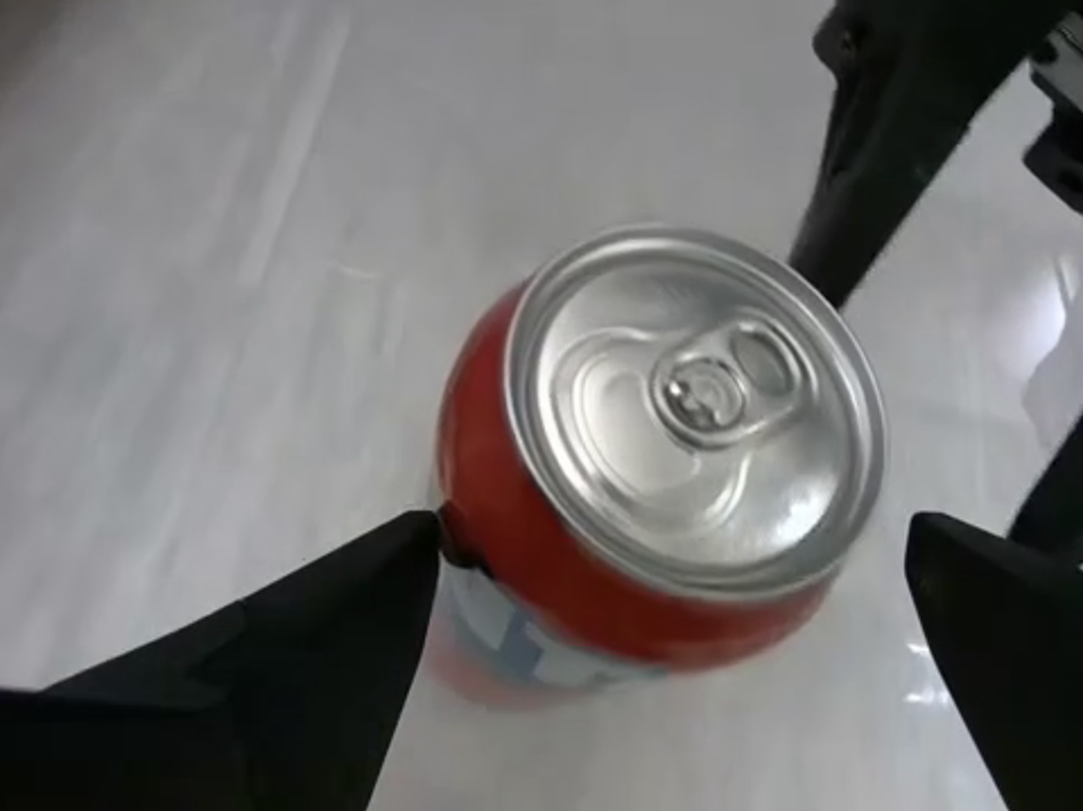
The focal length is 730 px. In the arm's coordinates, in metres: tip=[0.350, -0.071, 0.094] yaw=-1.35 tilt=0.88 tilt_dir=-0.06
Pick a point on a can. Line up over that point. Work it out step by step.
Can: pixel (663, 455)
Going straight down, the gripper lands at: (668, 541)
Error right in the image ≈ -0.012 m
Error up in the image ≈ 0.001 m
Image right, in the arm's axes = (cos(yaw), sin(yaw)) = (cos(-1.35), sin(-1.35)) = (0.219, -0.976)
Image up, in the arm's axes = (-sin(yaw), cos(yaw)) = (0.976, 0.219)
Move = error right × image right + error up × image up = -0.012 × (0.219, -0.976) + 0.001 × (0.976, 0.219) = (-0.002, 0.012) m
New position = tip + move = (0.350, -0.071) + (-0.002, 0.012) = (0.348, -0.059) m
Distance to move = √((-0.002)² + 0.012²) = 0.012 m
Lined up before the move (within 0.02 m)? 0.012 < 0.02, so yes
